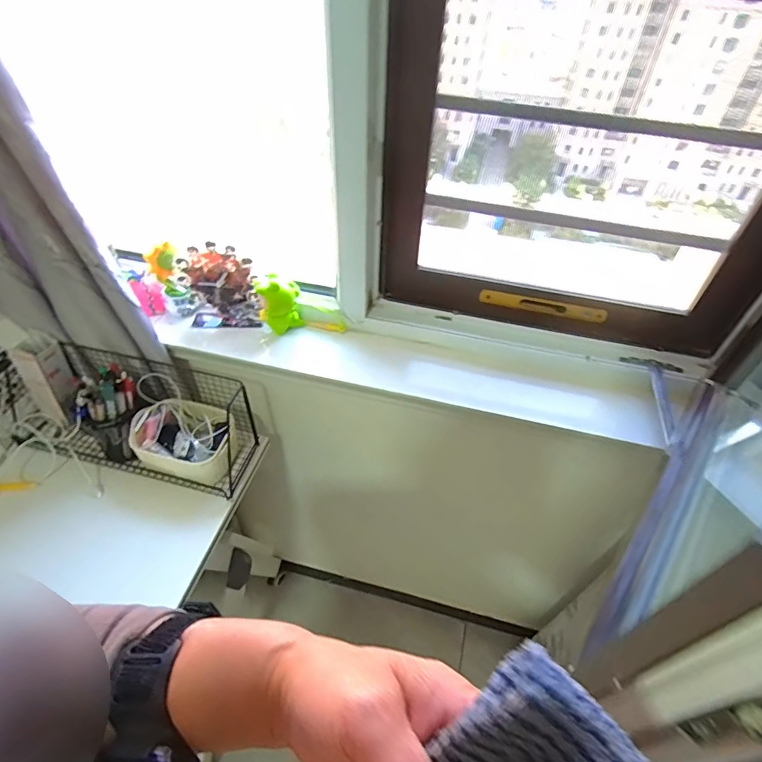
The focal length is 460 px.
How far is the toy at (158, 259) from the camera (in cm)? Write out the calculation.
Opposite edges: (149, 272), (175, 248)
Physical size: about 5.7 cm
Size in pixels = sqrt((175 - 149)^2 + (272 - 248)^2) = 35 px
Depth = focal length * physical size / size in pixels = 460 * 5.7 / 35 = 74.9 cm
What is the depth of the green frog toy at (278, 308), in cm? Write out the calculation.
Opposite edges: (269, 274), (283, 334)
Physical size: about 9.9 cm
Size in pixels = sqrt((283 - 269)^2 + (334 - 274)^2) = 62 px
Depth = focal length * physical size / size in pixels = 460 * 9.9 / 62 = 73.5 cm
